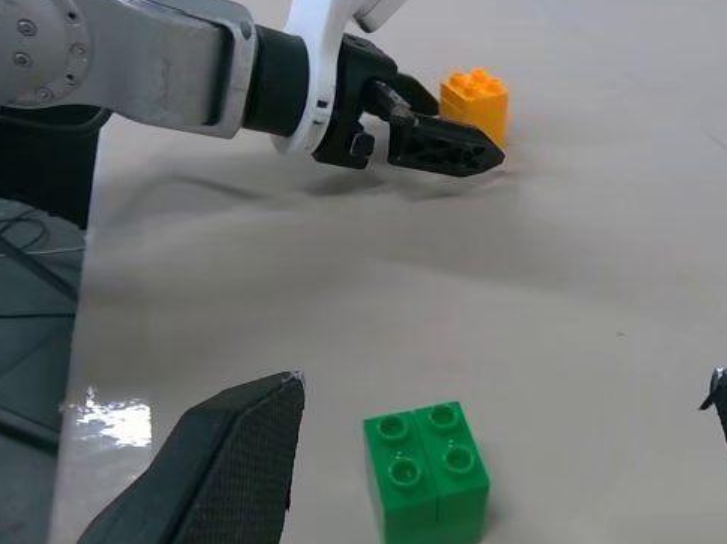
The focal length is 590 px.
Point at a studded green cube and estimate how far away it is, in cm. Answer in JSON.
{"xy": [427, 480], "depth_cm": 16.5}
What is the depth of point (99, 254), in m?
0.275
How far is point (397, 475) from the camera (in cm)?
16.5
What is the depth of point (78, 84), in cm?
23.4
